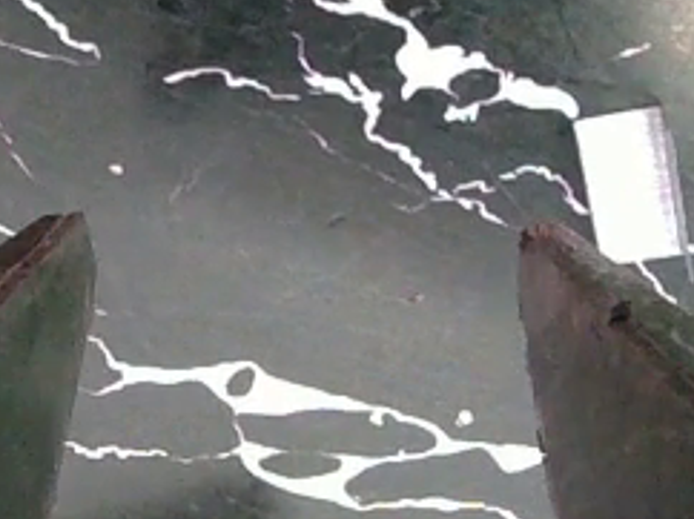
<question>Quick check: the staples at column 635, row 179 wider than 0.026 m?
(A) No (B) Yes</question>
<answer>A</answer>
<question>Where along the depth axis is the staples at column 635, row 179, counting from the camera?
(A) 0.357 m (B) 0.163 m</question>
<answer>B</answer>
